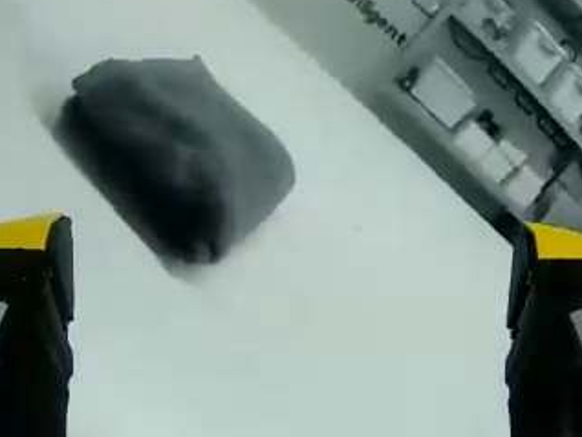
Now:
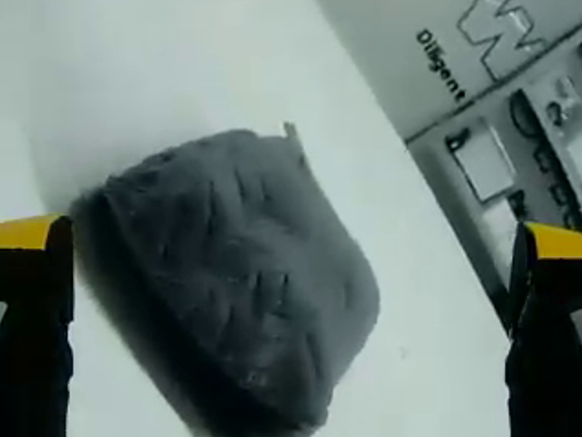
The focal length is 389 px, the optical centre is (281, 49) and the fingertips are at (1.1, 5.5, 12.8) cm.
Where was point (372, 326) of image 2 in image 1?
[291, 184]
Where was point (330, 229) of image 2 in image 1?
[233, 110]
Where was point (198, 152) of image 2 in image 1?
[127, 63]
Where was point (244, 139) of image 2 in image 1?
[162, 62]
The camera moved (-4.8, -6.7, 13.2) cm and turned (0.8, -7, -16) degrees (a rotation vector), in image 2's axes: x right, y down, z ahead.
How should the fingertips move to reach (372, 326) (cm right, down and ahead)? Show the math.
In image 1: (291, 184)
Lens distortion: too large to triangulate
Depth by eye ~ 22.8 cm
Right of the camera ~ 6.7 cm
Down from the camera ~ 20.5 cm
From the fingertips = (right, down, depth) - fingertips = (6.7, 20.5, 22.8) - (1.1, 5.5, 12.8) = (5.6, 15.0, 10.0) cm
Between the fingers? no
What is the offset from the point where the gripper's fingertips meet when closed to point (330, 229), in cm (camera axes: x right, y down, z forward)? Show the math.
In image 1: (233, 110)
Lens distortion: too large to triangulate
Depth by eye ~ 24.2 cm
Right of the camera ~ 3.3 cm
Down from the camera ~ 12.2 cm
From the fingertips = (right, down, depth) - fingertips = (3.3, 12.2, 24.2) - (1.1, 5.5, 12.8) = (2.2, 6.7, 11.4) cm
Between the fingers? no
